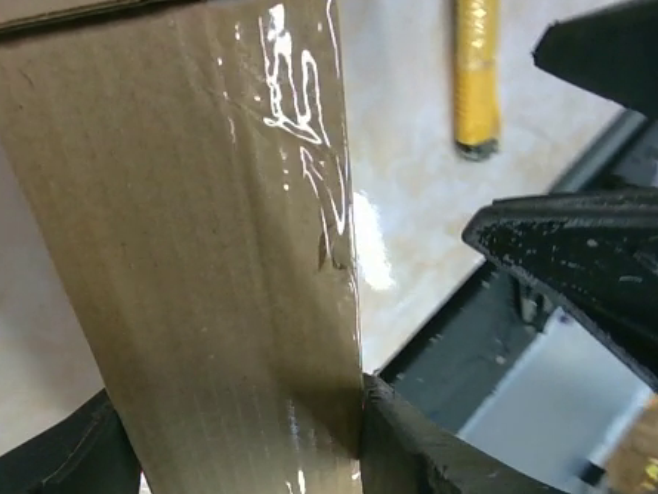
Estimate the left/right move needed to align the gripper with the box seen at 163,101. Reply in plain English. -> Compared with the fingertips, the box seen at 163,101 sits off to the side by 1.3 cm to the left.
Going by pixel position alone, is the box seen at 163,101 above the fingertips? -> Yes.
